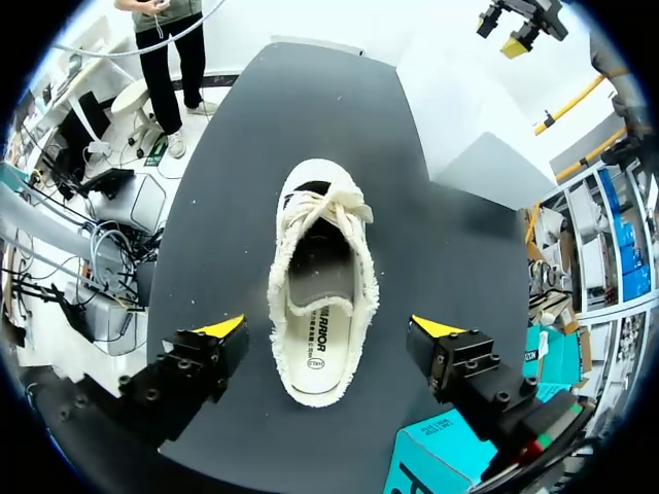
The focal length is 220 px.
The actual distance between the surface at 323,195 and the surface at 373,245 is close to 4.0 inches.
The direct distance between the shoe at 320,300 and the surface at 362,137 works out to 10.6 inches.
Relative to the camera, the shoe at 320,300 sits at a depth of 6.2 inches.
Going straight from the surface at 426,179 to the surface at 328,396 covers 13.2 inches.
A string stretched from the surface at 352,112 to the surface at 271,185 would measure 8.0 inches.
